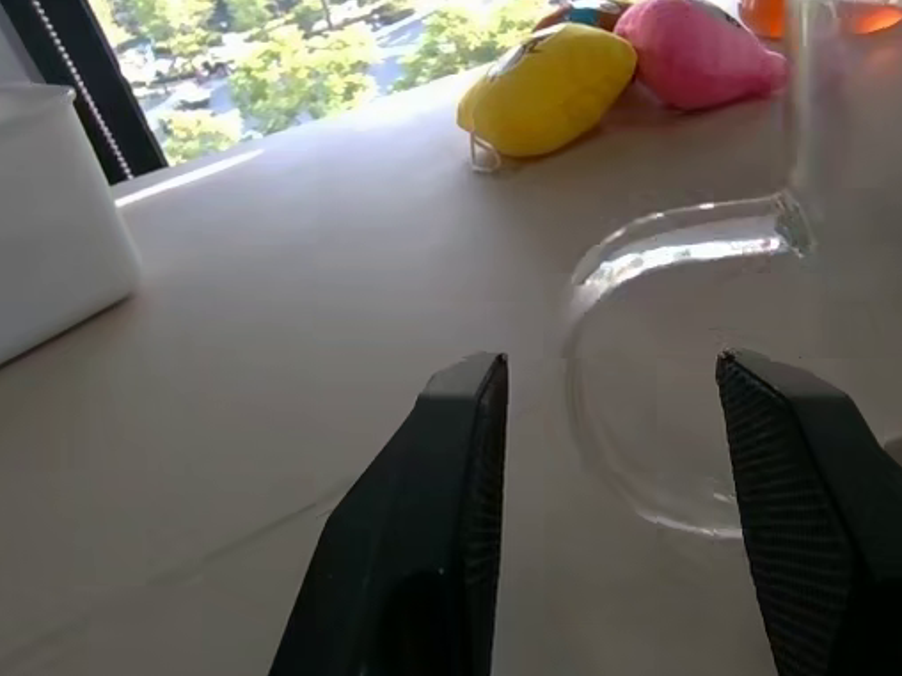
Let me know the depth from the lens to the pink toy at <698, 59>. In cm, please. About 35.1 cm from the camera.
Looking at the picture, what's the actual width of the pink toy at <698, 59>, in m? Somewhere near 0.053 m.
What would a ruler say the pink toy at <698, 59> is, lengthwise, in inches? Approximately 3.1 in.
